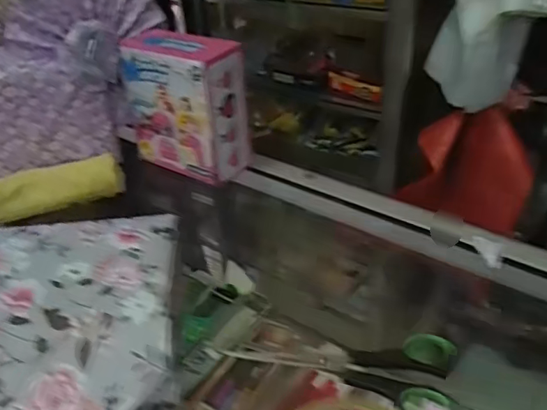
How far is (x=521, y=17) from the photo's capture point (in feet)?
3.017

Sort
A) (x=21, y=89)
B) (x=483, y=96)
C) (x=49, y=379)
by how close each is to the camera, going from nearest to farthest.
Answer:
(x=49, y=379), (x=21, y=89), (x=483, y=96)

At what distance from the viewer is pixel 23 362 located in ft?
0.972

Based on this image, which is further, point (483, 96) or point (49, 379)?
point (483, 96)

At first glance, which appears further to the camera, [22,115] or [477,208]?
[477,208]

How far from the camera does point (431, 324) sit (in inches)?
61.69

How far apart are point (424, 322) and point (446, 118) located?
70.4cm

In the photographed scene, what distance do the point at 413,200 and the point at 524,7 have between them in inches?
17.82

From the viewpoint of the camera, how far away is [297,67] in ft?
4.266

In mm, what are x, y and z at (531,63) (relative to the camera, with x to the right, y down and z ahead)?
(546, -299, 1142)

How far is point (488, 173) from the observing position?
106.1 cm

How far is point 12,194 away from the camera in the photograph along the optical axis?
524 mm

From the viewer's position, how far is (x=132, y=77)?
0.569 m

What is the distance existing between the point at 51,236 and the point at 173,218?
92mm

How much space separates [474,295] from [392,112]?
520 millimetres

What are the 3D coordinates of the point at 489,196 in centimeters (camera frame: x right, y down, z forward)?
(42.5, -1.6, 105.9)

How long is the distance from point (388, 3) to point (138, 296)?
0.896m

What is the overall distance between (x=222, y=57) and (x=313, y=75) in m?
0.825

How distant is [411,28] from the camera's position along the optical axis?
1.039m

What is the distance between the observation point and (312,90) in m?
1.291

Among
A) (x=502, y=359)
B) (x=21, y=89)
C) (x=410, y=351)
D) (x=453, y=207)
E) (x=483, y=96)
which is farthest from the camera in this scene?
(x=502, y=359)

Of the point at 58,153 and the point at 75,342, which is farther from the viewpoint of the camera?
the point at 58,153

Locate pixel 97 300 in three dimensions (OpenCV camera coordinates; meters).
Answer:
(-0.112, 0.061, 0.325)
